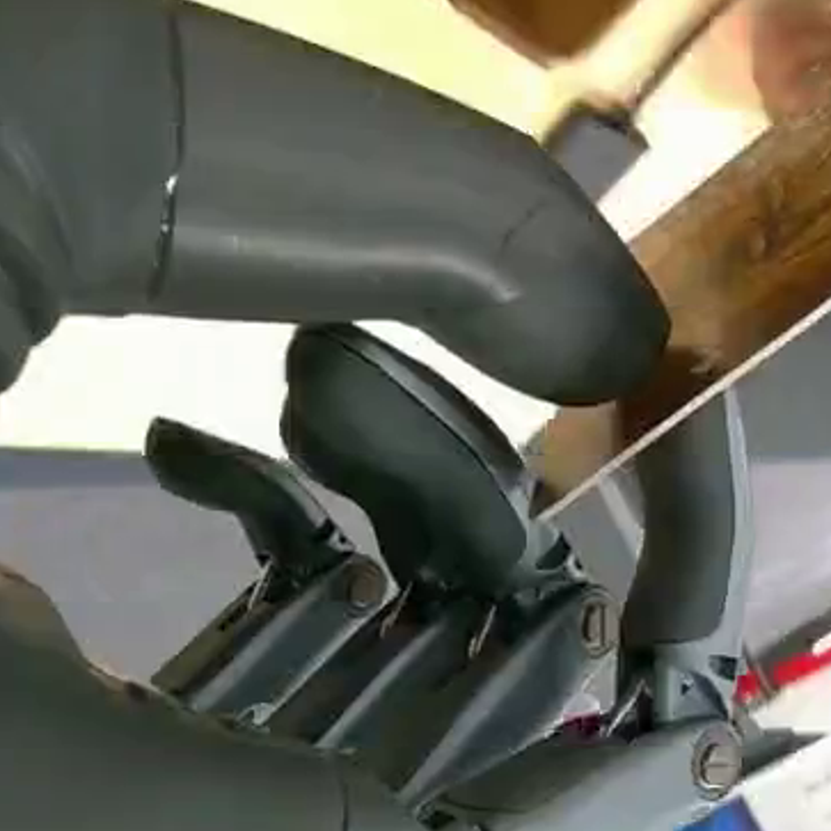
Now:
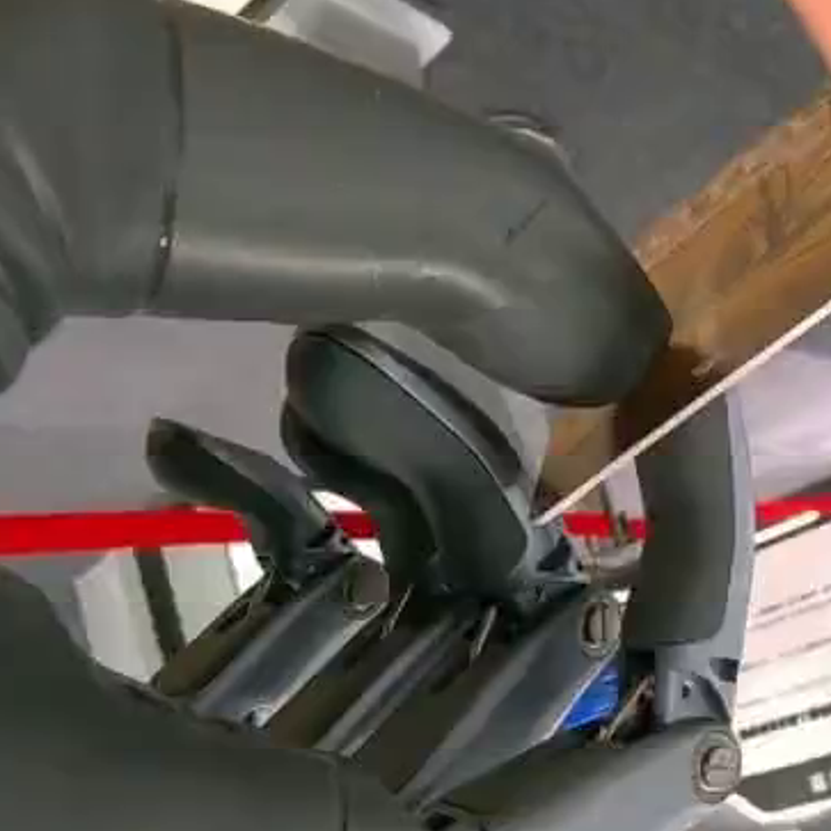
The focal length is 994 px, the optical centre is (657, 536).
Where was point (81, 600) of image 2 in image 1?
hidden
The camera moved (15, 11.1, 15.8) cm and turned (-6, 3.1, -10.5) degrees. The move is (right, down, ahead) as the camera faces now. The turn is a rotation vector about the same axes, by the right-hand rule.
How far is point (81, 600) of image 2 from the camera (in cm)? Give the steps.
Same point in image 1: hidden, so can't triangulate
Depth ≈ 317.8 cm
